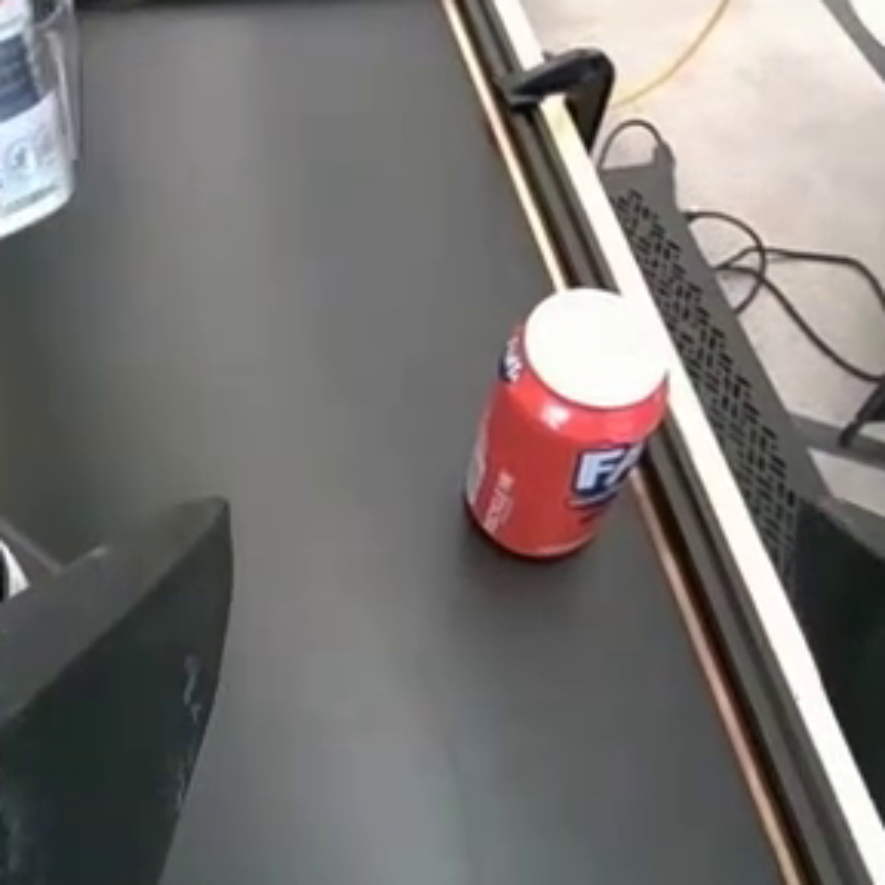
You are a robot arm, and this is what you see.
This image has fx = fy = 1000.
Set the gripper width for the red can near column 576, row 404: how wide is it?
Options: 4.3 centimeters | 3.0 centimeters | 8.5 centimeters | 6.0 centimeters
-> 6.0 centimeters
